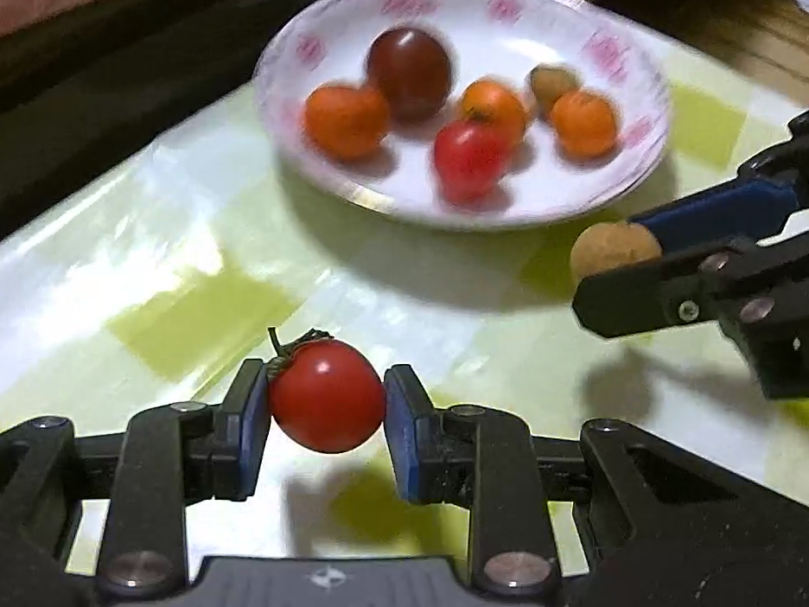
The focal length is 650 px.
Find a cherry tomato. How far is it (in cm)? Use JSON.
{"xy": [327, 395], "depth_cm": 13.9}
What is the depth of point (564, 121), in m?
0.254
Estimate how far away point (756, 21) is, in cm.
90.4
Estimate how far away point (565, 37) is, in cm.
30.7
